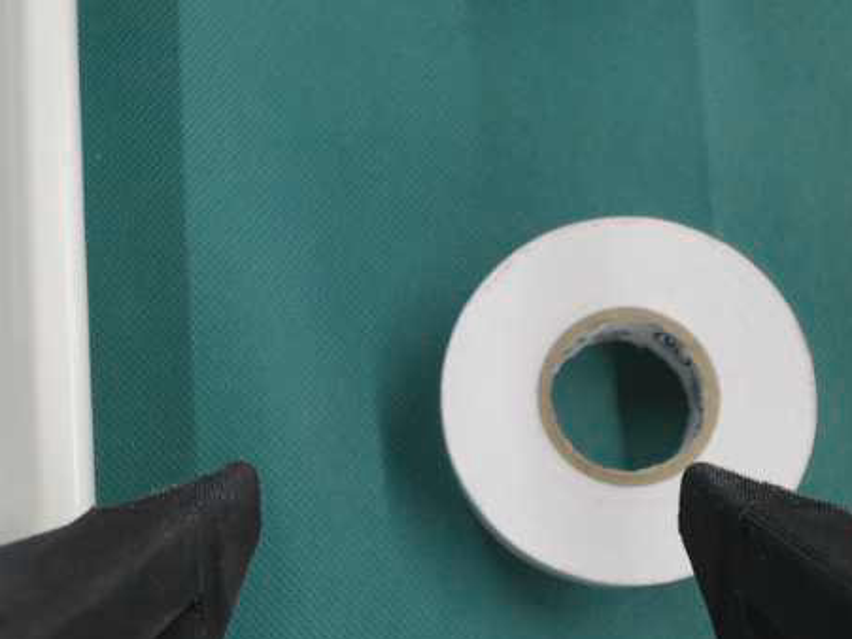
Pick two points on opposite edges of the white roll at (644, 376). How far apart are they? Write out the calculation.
True size ≈ 7.6 cm
Opposite edges: (480, 515), (765, 276)
Size in the image = √((765 - 480)² + (515 - 276)²) = 372 px
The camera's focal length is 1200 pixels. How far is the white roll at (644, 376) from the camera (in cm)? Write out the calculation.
Depth = focal length · true size / size in the image = 1200 · 7.6 / 372 = 24.5 cm
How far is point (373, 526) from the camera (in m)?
0.254
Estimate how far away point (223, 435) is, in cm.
25.6
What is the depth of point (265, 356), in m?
0.259
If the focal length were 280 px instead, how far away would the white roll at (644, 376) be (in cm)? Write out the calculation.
Depth = focal length · true size / size in the image = 280 · 7.6 / 372 = 5.7 cm
